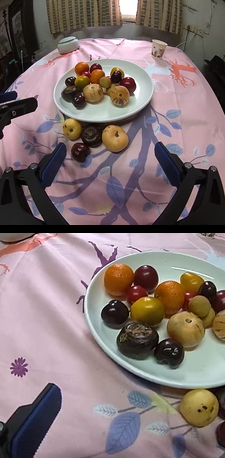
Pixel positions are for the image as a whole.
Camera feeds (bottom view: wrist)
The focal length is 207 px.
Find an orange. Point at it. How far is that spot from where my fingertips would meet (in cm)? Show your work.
Where the fingertips would meet: at (143, 379), depth ≈ 13.1 cm
Orange: at (118, 279), depth ≈ 27.3 cm
Ahead = object depth − fingertip depth = 27.3 − 13.1 = 14.2 cm
Right of the fingertips ≈ -3.3 cm
Down from the fingertips ≈ -9.8 cm
Straight-line distance = √(ahead² + right² + down²) = √(14.2² + (-3.3)² + (-9.8)²) = 17.6 cm
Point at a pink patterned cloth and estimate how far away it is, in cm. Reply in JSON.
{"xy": [16, 314], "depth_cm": 26.9}
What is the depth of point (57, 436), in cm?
17.0
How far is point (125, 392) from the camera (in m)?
0.212
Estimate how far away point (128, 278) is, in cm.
27.7
